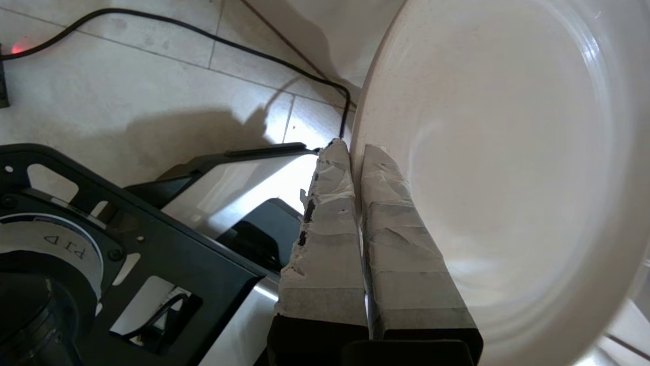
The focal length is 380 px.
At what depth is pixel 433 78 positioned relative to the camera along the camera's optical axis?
155mm

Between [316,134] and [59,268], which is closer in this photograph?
[59,268]

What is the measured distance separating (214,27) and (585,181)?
26.46 inches

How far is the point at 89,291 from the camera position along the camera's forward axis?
0.712 ft

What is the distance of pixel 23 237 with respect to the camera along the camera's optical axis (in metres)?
0.214

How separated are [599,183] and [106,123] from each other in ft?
2.337

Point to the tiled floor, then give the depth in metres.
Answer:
(127, 76), 0.657 metres

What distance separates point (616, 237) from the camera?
19.2cm

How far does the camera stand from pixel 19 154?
0.823ft

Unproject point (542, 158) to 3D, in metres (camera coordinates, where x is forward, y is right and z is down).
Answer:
(0.183, 0.107, -0.012)

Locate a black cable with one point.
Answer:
(184, 25)

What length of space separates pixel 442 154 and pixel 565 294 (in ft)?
0.328

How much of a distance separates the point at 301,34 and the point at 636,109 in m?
0.533

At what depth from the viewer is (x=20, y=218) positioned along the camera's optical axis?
23.7 centimetres

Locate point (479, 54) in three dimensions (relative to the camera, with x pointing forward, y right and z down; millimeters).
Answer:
(162, 67, -56)

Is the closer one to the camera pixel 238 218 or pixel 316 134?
pixel 238 218

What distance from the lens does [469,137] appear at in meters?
0.168

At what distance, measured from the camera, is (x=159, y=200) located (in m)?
0.522

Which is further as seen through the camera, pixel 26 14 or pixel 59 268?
pixel 26 14
